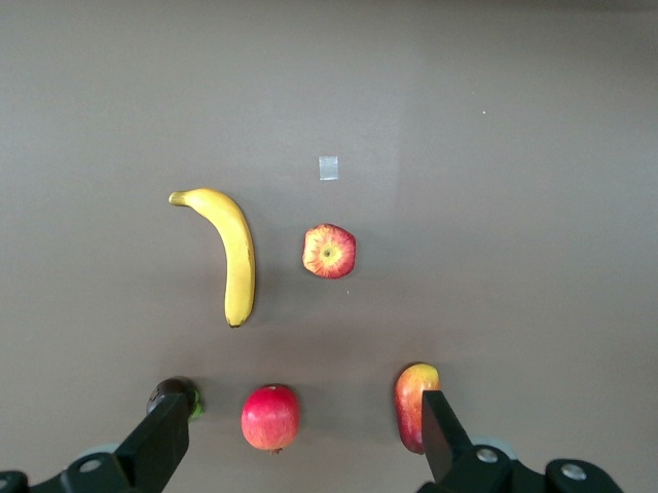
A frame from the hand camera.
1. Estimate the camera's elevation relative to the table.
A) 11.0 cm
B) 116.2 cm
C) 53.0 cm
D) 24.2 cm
C
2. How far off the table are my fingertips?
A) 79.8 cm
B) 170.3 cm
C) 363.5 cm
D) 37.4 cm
D
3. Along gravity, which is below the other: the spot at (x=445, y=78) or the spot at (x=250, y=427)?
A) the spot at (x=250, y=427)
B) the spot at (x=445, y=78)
B
